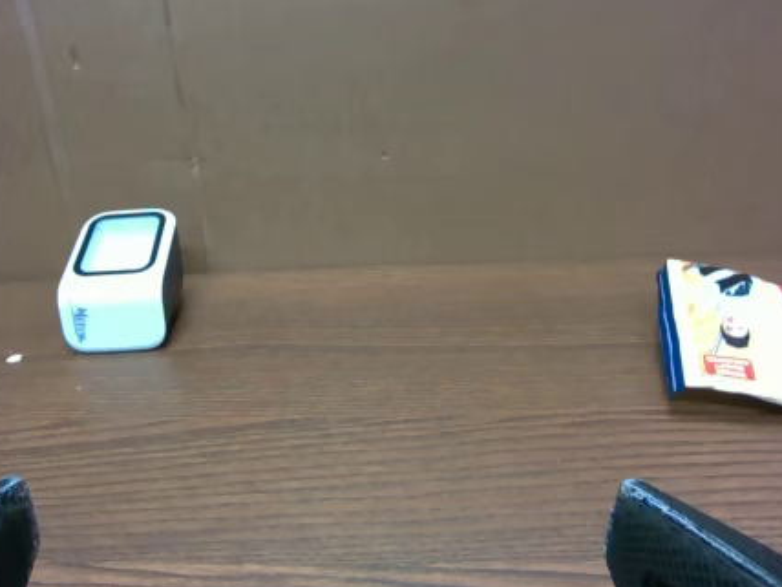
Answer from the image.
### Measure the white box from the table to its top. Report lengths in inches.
I'd say 3.4 inches.

